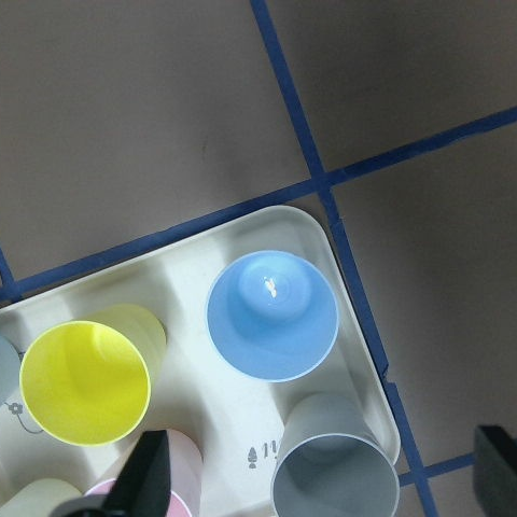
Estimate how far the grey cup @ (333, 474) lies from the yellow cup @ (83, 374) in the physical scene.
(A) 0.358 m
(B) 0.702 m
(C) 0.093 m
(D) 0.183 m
D

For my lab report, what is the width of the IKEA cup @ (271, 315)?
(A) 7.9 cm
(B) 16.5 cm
A

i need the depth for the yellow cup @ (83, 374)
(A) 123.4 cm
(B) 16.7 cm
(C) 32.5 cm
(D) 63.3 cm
C

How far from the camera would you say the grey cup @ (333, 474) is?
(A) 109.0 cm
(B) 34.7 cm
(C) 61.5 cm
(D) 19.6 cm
B

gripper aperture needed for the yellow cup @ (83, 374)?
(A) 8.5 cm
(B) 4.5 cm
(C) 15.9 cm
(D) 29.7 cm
A

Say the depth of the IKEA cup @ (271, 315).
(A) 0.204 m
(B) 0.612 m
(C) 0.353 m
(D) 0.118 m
C

